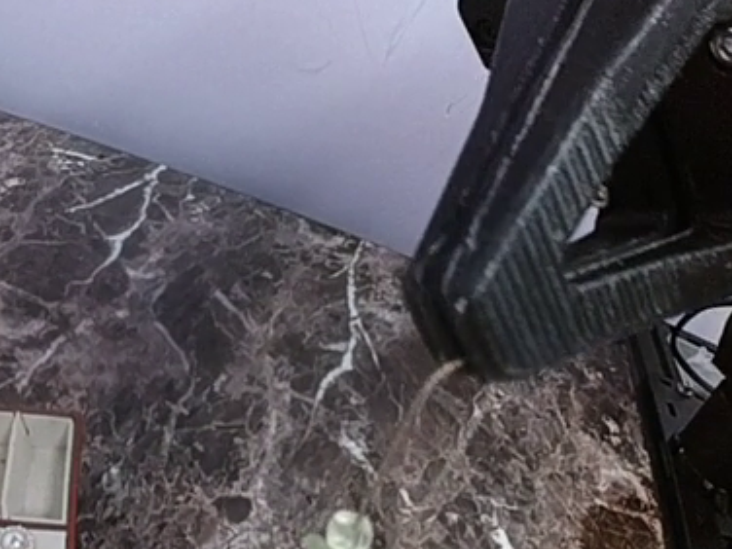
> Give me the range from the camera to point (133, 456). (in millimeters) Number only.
282
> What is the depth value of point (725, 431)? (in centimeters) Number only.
37.3
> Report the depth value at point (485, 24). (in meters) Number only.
0.141
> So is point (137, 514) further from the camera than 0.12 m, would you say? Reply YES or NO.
YES
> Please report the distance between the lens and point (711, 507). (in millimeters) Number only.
370
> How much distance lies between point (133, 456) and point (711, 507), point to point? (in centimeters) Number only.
34.5
